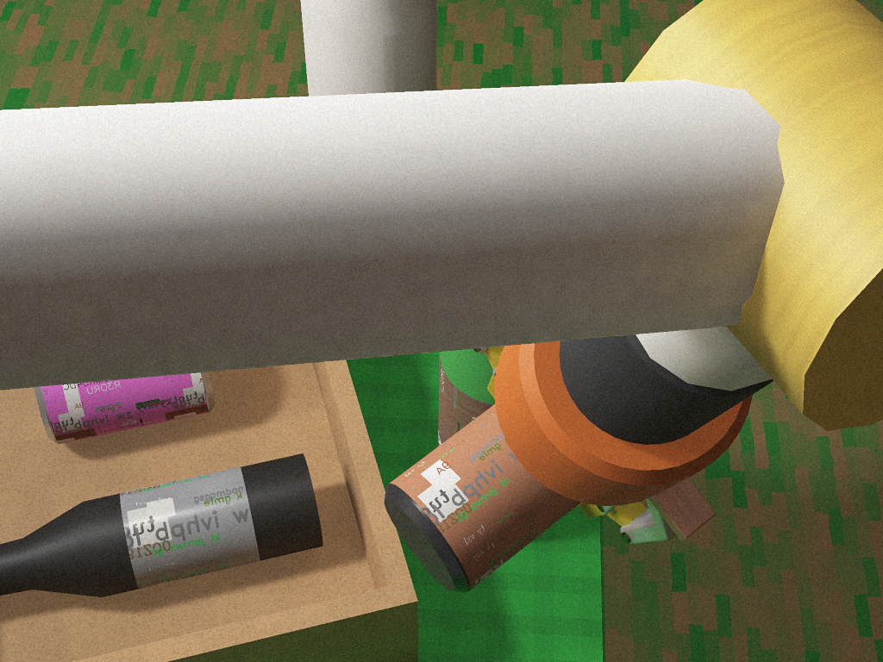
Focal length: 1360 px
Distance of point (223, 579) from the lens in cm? Estimated at 85.7 cm.
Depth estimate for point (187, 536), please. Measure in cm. Roughly 81.6 cm from the viewpoint.
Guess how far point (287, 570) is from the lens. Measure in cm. 86.1 cm, roughly.
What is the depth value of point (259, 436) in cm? 92.8 cm, roughly.
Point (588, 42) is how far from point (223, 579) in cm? They're about 172.4 cm apart.
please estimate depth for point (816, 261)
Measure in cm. It's 25.4 cm away.
